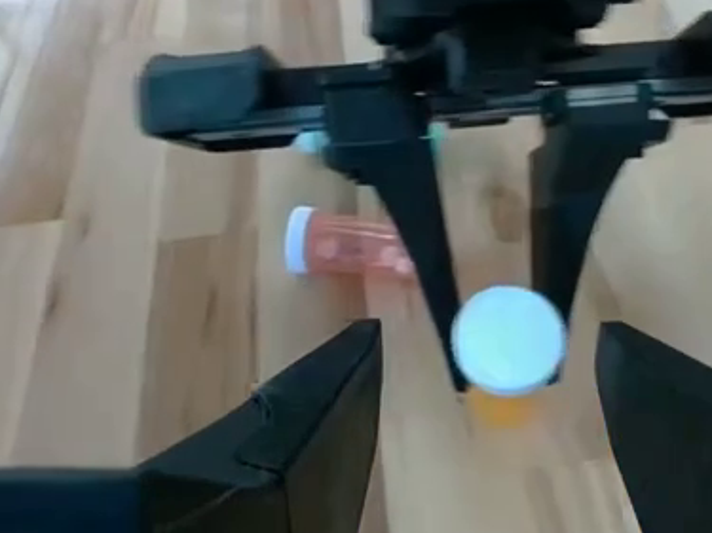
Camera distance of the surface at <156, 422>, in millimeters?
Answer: 239 mm
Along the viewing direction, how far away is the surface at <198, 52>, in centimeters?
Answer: 33.8 cm
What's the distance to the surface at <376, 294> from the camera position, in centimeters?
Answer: 25.3 cm
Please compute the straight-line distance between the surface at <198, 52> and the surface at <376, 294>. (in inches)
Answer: 7.0 in
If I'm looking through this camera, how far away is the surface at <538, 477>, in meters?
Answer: 0.210 m
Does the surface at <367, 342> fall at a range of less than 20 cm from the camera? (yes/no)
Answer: Yes
